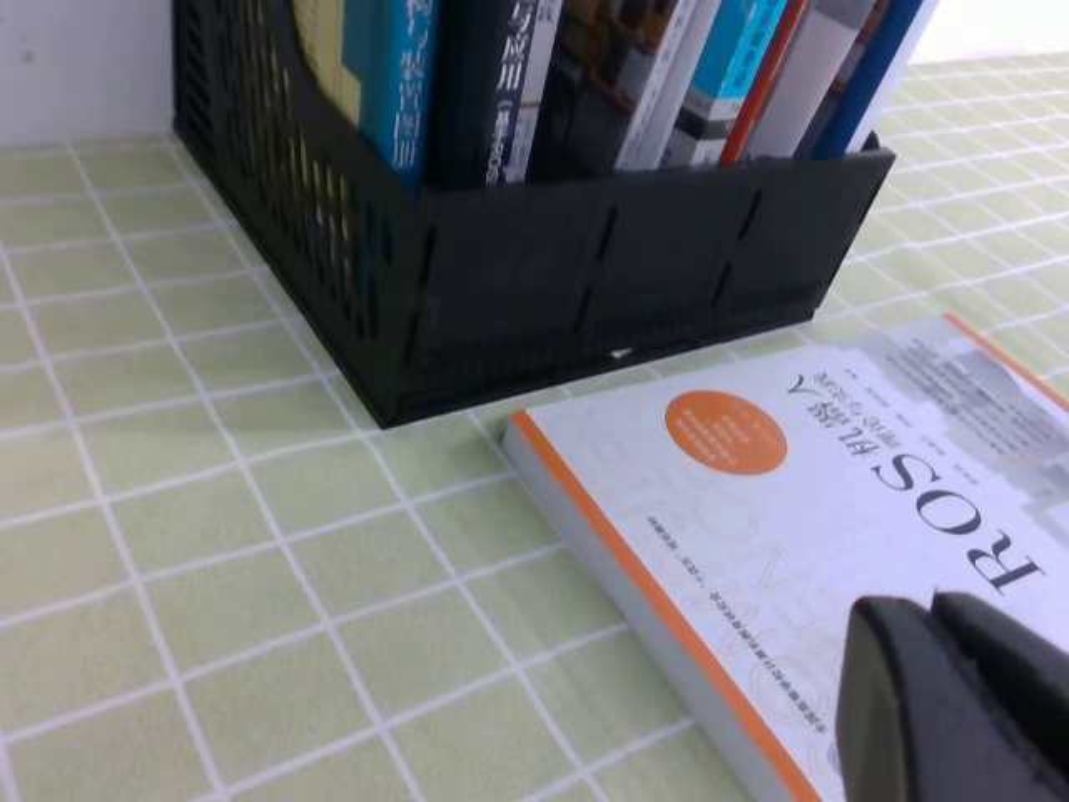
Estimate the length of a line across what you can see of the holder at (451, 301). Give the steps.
True size ≈ 30.6 cm
Edge pixels: (217, 185), (799, 322)
Apparent size = √((799 − 217)² + (322 − 185)²) = 598 px
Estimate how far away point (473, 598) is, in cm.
35.2
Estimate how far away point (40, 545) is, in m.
0.333
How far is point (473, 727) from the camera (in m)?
0.313
